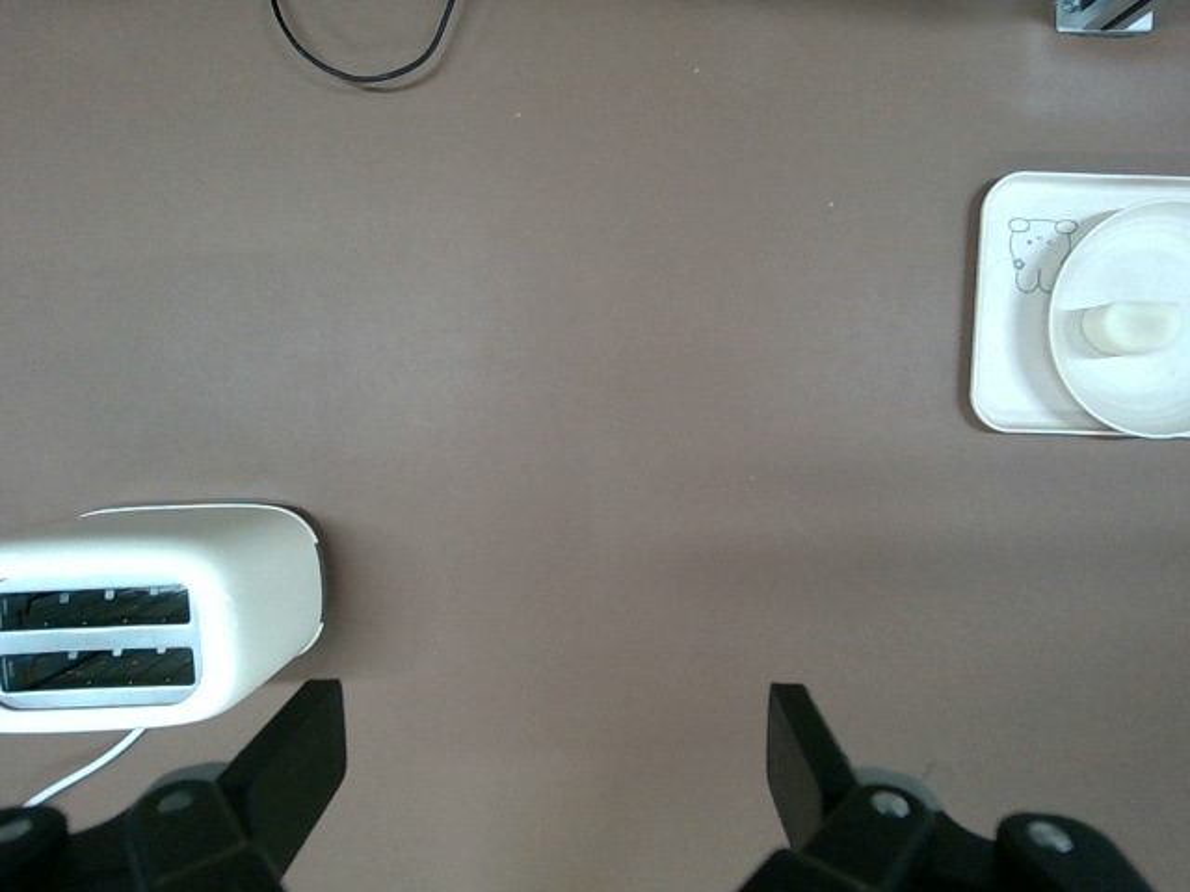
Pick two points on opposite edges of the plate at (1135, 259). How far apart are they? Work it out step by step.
Actual span ≈ 18.6 cm
Edge pixels: (1119, 212), (1119, 430)
Apparent span = 430 - 212 = 218 px
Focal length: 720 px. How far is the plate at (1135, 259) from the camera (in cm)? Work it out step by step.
Distance = focal length · actual span / apparent span = 720 · 18.6 / 218 = 61.4 cm
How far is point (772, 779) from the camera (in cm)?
14.7
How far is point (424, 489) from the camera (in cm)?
62.5
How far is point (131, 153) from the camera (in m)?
0.601
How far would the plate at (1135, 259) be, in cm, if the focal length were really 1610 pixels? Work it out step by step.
Distance = focal length · actual span / apparent span = 1610 · 18.6 / 218 = 137.4 cm
